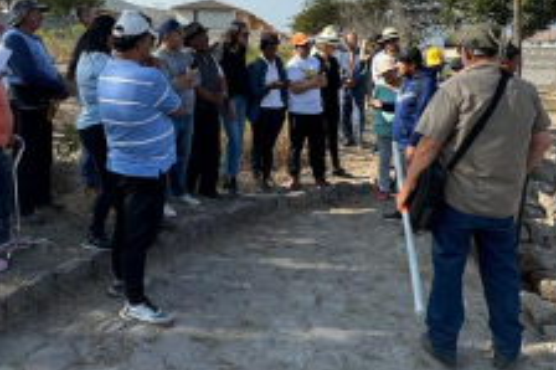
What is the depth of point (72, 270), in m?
4.287
